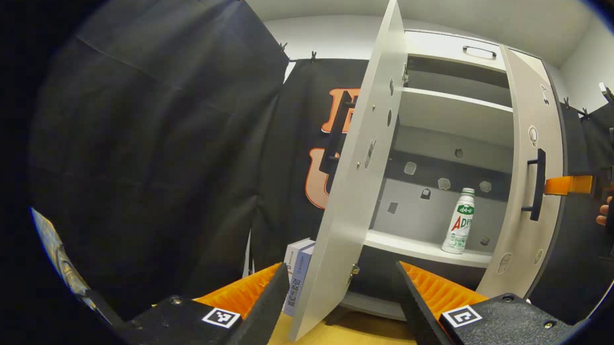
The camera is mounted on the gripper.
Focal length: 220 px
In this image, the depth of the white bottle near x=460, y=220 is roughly 42 cm.
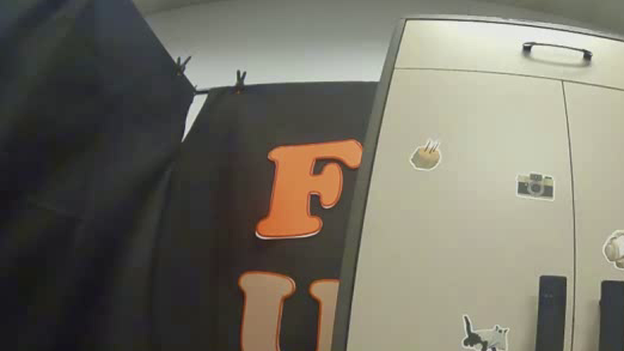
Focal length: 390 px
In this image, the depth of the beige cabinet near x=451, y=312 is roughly 36 cm.
